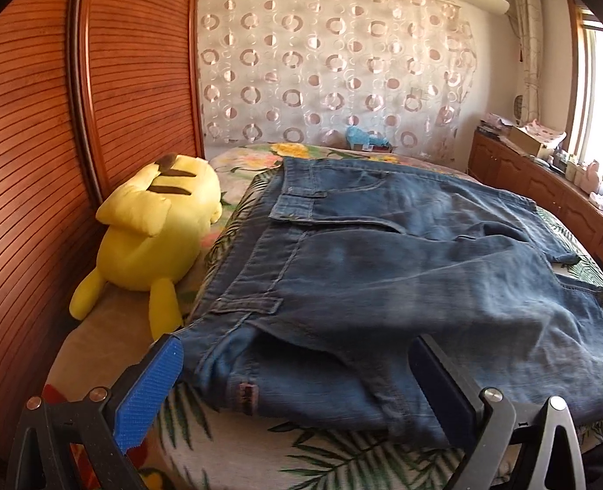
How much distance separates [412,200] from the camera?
0.362 m

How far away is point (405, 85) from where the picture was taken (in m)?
1.671

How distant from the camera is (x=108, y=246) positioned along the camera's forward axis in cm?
40.8

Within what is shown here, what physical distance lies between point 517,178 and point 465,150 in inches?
25.01

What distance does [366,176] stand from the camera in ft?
1.393

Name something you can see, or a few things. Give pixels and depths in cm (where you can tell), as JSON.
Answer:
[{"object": "slatted wooden wardrobe door", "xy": [39, 188]}, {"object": "palm-leaf bedspread", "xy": [345, 459], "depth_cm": 12.0}, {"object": "yellow plush toy", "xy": [157, 231], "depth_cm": 40.2}, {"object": "waistband", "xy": [245, 392], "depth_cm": 13.1}]

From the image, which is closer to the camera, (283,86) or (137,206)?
(137,206)

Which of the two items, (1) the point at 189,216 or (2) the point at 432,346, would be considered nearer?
(2) the point at 432,346

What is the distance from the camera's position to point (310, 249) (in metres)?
0.227

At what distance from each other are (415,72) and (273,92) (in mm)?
1076

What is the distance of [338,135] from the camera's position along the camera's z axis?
6.397ft

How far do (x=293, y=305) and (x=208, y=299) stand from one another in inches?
3.16

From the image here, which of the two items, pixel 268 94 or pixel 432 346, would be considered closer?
pixel 432 346

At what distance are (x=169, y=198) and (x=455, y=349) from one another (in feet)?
1.721

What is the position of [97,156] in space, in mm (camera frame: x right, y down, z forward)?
(-489, -224, 494)

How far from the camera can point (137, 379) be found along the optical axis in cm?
6.9

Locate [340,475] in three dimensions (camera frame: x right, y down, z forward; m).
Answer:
(0.023, 0.130, 0.111)

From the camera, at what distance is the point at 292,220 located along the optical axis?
0.260m
